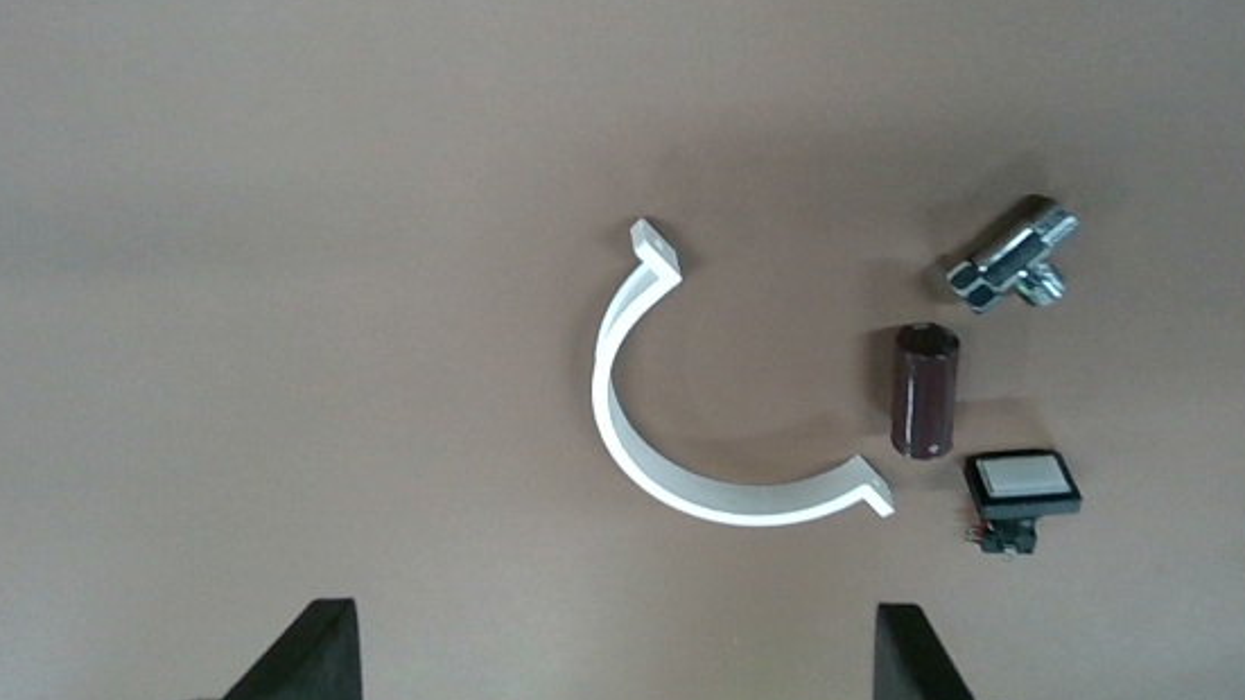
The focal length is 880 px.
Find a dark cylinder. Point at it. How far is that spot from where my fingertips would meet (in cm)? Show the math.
Where the fingertips would meet: at (616, 652), depth ≈ 16.4 cm
Dark cylinder: at (927, 351), depth ≈ 40.2 cm
Forward = object depth − fingertip depth = 40.2 − 16.4 = 23.8 cm
Right of the fingertips ≈ 12.8 cm
Down from the fingertips ≈ -4.9 cm
Total distance = √(forward² + right² + down²) = √(23.8² + 12.8² + (-4.9)²) = 27.5 cm
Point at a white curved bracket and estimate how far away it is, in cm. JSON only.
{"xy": [721, 502], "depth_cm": 45.4}
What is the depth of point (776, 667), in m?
0.54
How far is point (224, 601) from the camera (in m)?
0.51
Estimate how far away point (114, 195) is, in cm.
38.7
